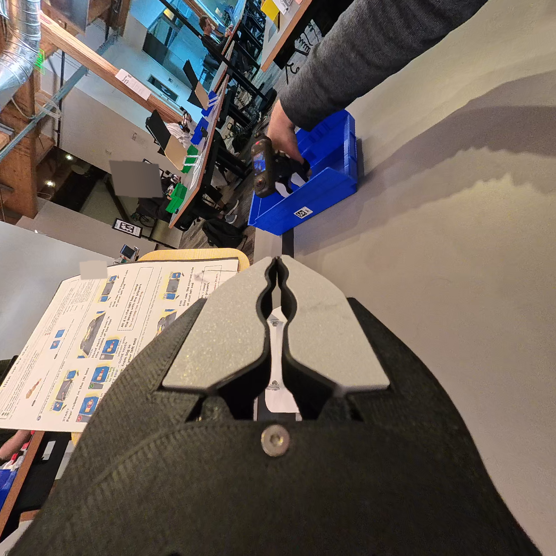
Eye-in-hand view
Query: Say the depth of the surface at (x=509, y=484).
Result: ~22.2 cm
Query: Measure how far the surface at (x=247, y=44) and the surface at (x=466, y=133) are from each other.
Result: ~627.3 cm
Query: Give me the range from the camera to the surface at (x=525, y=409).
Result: ~23.1 cm
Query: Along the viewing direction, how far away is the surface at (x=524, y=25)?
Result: ~35.4 cm
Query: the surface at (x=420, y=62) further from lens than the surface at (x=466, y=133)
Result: yep
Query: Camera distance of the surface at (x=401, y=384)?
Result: ~6.4 cm
